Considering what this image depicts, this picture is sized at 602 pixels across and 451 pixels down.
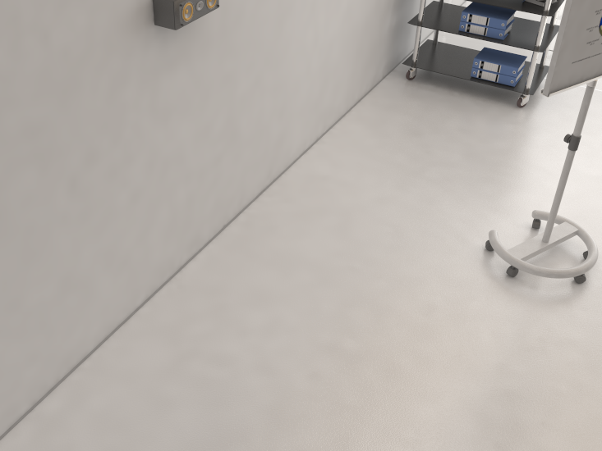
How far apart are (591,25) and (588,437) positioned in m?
1.67

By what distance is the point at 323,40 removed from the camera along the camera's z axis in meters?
4.37

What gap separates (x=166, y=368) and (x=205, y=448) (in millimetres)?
453

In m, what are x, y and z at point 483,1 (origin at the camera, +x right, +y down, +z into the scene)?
(1.25, -1.54, 4.98)

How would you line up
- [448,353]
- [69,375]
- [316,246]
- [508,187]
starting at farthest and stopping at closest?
1. [508,187]
2. [316,246]
3. [448,353]
4. [69,375]

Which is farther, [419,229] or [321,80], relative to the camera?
[321,80]

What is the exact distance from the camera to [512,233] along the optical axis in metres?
4.04

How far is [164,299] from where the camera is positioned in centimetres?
350

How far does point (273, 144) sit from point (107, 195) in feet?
4.77

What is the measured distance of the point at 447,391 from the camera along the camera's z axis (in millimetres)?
3126

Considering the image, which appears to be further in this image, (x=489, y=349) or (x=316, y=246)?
(x=316, y=246)

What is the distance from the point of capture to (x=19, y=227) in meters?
2.55

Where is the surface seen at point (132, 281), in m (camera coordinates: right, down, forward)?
(-0.77, 0.26, 3.32)

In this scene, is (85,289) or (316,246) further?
(316,246)

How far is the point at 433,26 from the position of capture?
17.2 feet

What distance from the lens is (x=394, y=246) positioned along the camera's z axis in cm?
390

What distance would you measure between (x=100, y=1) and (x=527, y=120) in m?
3.45

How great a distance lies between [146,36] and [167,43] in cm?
15

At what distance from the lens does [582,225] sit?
13.6ft

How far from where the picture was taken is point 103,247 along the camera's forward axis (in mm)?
3032

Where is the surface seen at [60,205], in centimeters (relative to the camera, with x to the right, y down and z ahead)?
(-90, -8, 270)

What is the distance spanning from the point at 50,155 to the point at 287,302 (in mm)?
1403

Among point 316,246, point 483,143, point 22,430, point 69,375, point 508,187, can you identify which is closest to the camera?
point 22,430
